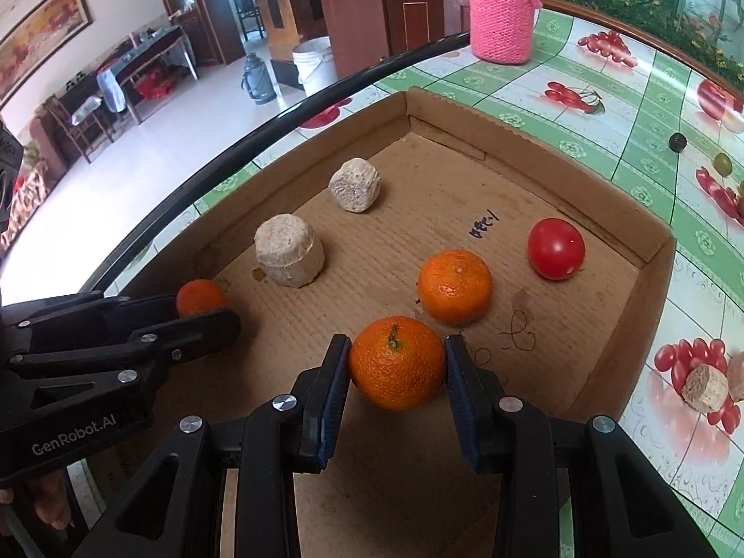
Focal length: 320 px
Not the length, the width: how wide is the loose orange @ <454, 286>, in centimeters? Roughly 3.2 cm.
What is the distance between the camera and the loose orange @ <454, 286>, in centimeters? Roughly 12.6 cm.
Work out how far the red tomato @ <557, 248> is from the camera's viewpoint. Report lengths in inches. Roughly 5.3 in.
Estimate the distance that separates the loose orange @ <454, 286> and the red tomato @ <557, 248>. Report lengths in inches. Roughly 2.1 in.
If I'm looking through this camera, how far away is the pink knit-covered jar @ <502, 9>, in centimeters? Roughly 24.5 cm.
